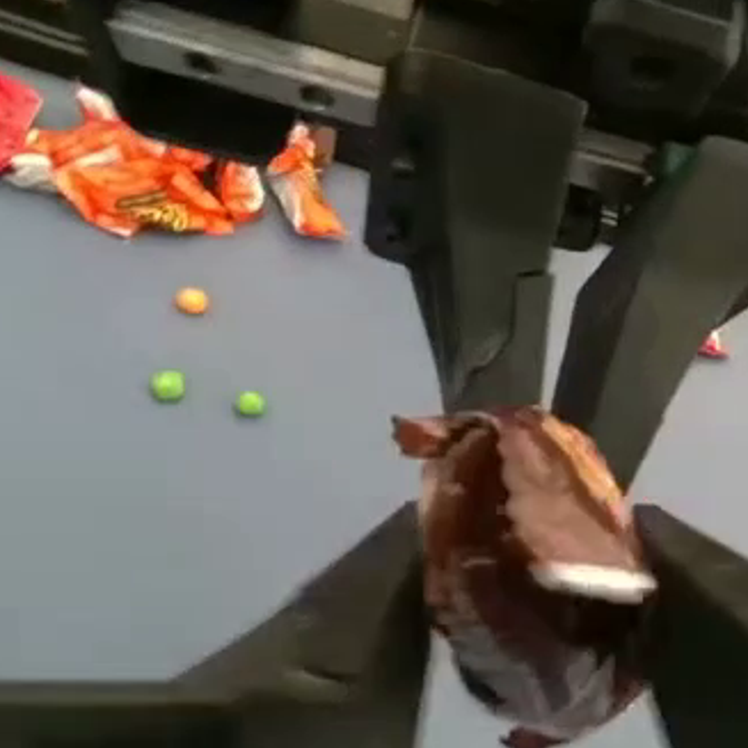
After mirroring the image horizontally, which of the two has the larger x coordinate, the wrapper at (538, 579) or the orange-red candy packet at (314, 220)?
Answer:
the orange-red candy packet
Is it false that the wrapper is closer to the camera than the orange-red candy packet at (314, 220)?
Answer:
no
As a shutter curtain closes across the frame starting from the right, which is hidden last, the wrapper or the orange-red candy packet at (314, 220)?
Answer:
the orange-red candy packet
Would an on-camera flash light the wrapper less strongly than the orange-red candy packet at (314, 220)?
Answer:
no
